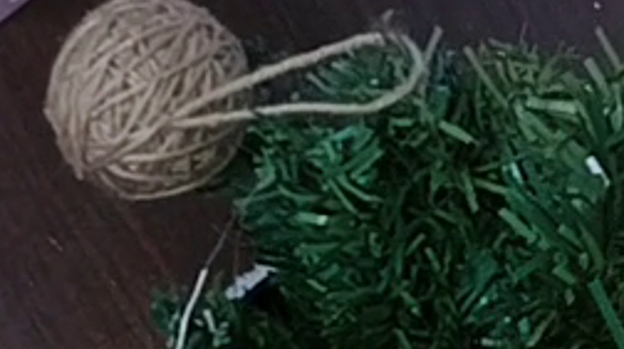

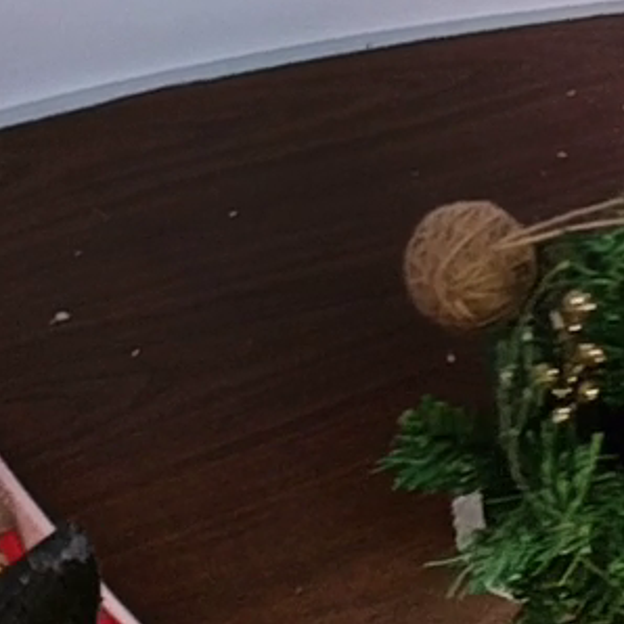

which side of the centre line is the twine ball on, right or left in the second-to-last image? left
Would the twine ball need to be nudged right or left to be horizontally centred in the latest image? left
